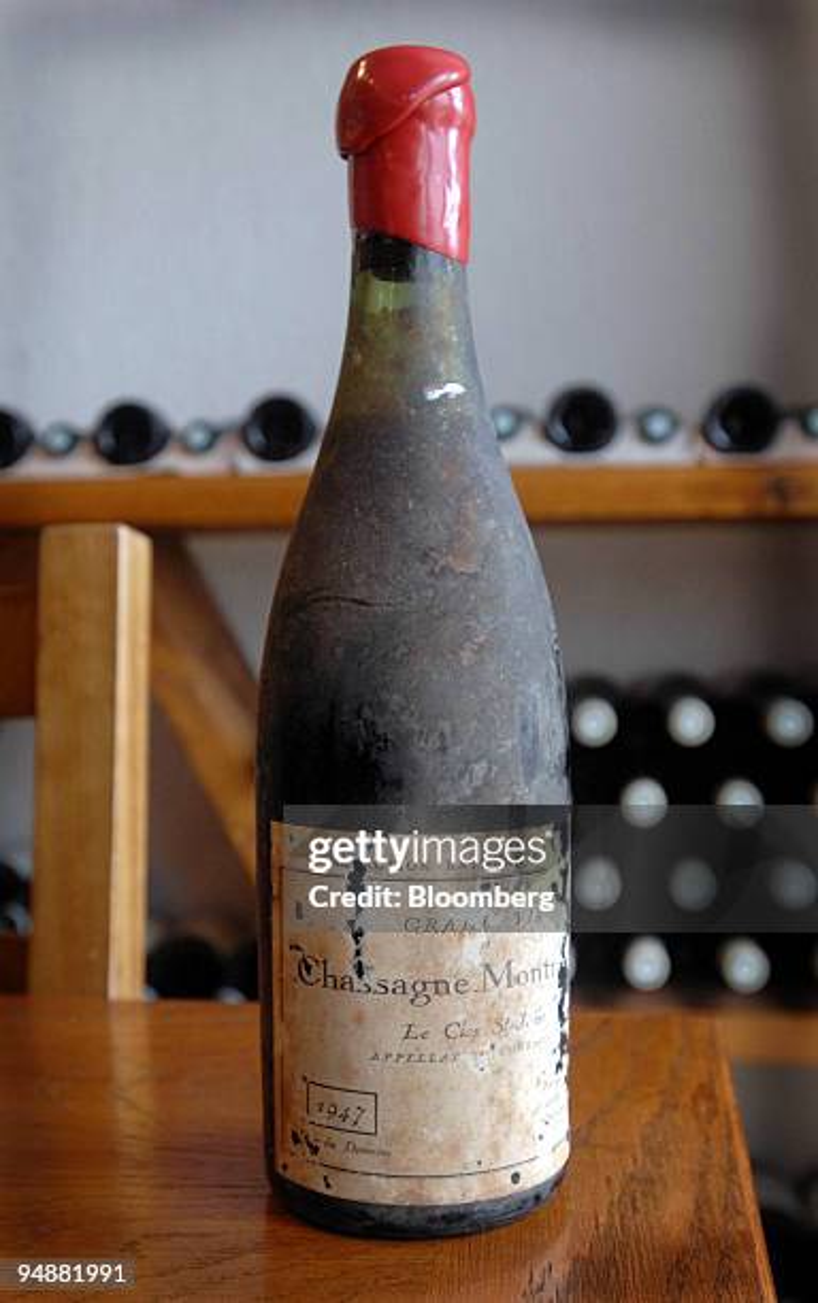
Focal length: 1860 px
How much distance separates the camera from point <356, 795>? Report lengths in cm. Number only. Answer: 46.4
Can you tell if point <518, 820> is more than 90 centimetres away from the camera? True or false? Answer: False
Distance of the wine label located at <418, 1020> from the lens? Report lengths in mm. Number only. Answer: 452
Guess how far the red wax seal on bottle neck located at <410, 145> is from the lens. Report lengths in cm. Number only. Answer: 44.9
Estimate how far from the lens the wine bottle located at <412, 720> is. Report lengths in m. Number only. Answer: 0.465
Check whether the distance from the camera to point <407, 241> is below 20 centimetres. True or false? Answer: False
